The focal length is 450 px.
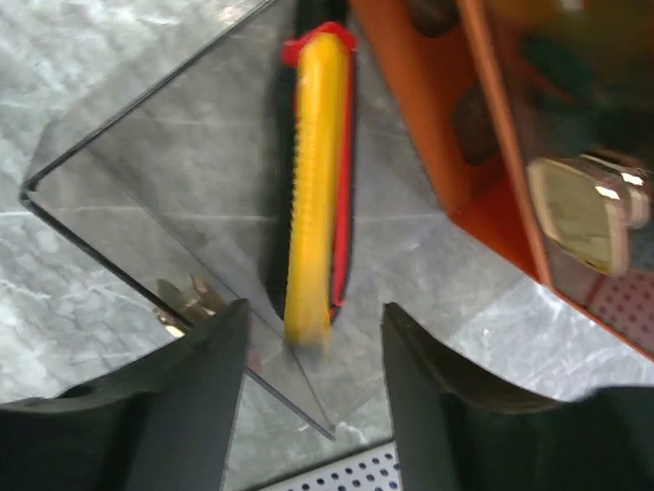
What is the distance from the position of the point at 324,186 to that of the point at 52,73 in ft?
0.327

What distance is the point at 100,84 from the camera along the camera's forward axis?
159 mm

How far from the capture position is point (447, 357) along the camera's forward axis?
0.307 ft

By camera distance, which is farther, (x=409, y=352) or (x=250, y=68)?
(x=250, y=68)

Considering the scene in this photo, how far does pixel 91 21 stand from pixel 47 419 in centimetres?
14.9

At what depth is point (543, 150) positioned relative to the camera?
137 mm

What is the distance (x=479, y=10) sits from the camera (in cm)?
11.7

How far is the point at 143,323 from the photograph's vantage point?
0.211 metres

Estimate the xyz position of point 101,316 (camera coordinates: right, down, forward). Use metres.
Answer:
(-0.102, 0.032, 0.200)

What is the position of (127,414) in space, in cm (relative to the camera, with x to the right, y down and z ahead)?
(-2.8, 2.3, 6.1)

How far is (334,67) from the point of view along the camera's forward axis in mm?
145

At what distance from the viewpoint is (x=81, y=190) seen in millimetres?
172

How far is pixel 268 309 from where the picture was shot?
0.784ft

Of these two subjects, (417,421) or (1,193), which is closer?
(417,421)

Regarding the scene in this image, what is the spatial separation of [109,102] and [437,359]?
0.476ft

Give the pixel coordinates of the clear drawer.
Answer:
[127, 155]

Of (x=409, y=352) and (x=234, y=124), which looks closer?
(x=409, y=352)

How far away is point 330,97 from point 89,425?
0.121 meters
